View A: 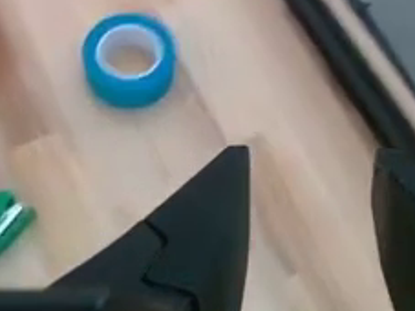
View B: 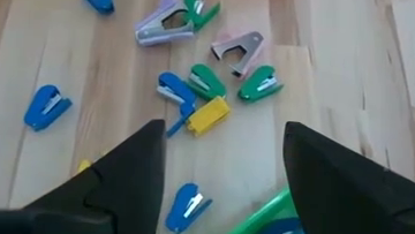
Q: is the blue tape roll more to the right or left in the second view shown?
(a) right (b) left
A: a
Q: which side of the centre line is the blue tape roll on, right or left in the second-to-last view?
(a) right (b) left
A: b
